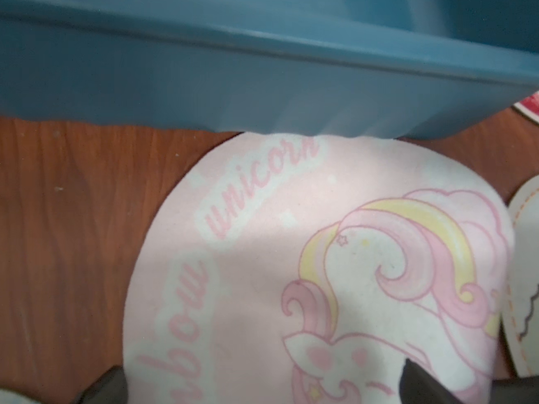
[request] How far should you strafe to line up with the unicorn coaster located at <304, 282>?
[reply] Right by 0.7 in
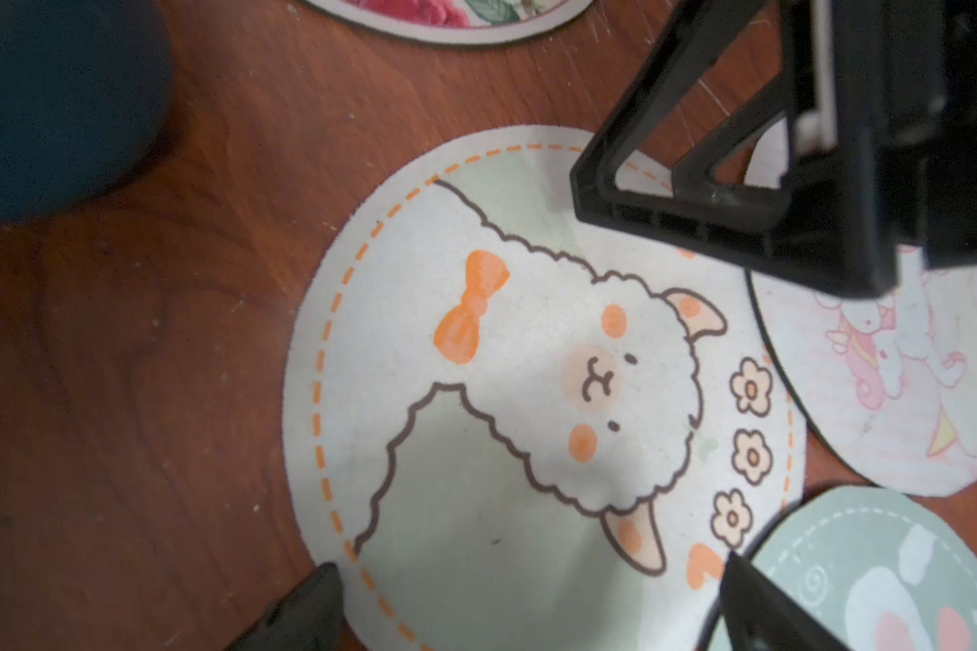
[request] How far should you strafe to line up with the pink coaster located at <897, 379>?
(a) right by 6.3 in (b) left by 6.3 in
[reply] a
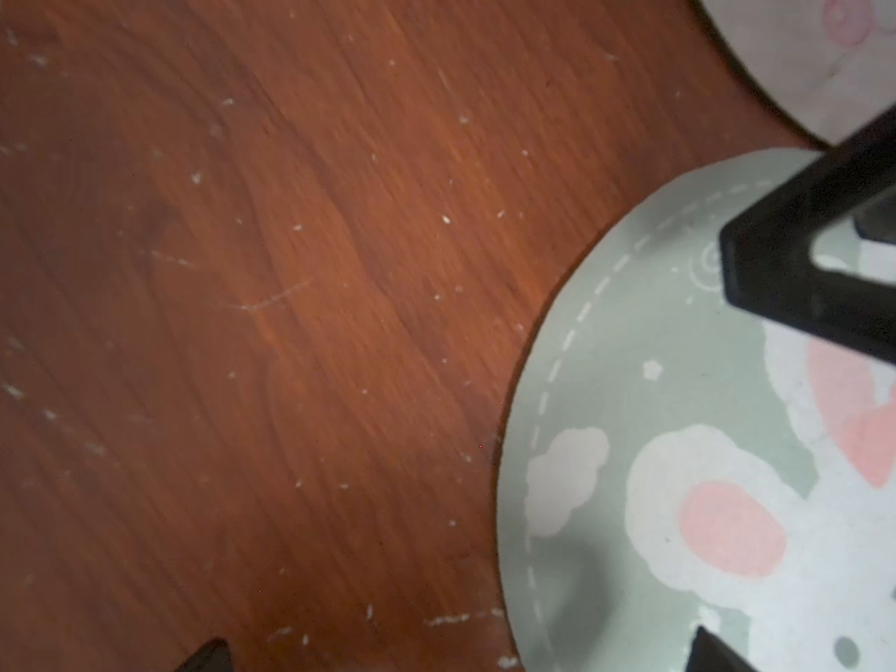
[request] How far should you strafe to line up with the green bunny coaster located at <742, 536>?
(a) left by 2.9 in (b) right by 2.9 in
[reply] b
